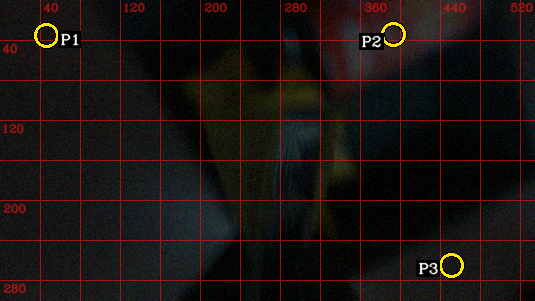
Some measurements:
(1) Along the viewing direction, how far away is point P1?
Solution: 0.187 metres, roughly.
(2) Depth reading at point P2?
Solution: Looks like 0.151 metres.
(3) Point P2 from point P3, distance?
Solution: That's roughly 0.259 metres.
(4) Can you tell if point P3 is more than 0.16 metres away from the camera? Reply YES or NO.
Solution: YES
